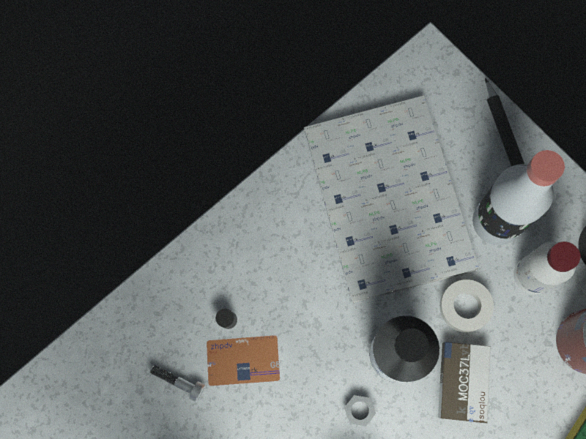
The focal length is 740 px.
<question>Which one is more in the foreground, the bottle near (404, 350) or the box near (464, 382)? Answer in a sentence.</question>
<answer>In the comparison between the bottle near (404, 350) and the box near (464, 382), the closer to the camera is the bottle.</answer>
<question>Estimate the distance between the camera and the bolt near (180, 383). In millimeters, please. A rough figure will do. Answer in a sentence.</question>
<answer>The distance between the lens and the bolt near (180, 383) is 864 mm.</answer>
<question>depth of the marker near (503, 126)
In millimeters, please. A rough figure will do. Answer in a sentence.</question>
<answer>Along the camera's viewing axis, the marker near (503, 126) is 907 mm out.</answer>
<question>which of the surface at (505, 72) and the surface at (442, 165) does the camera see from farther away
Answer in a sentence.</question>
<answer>In this photo, of the surface at (505, 72) and the surface at (442, 165), the more distant one is the surface at (505, 72).</answer>
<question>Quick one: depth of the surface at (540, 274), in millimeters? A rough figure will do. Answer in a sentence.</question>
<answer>The surface at (540, 274) has a depth from the camera of 784 mm.</answer>
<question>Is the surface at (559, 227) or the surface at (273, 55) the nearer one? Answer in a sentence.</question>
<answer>Comparing the surface at (559, 227) with the surface at (273, 55), the nearer to the camera is the surface at (559, 227).</answer>
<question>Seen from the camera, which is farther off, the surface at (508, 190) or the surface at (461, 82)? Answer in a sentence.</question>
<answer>Of the surface at (508, 190) and the surface at (461, 82), the camera is farther from the surface at (461, 82).</answer>
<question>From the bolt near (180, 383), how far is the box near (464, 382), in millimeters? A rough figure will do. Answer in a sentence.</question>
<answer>The segment joining the bolt near (180, 383) and the box near (464, 382) has a length of 328 mm.</answer>
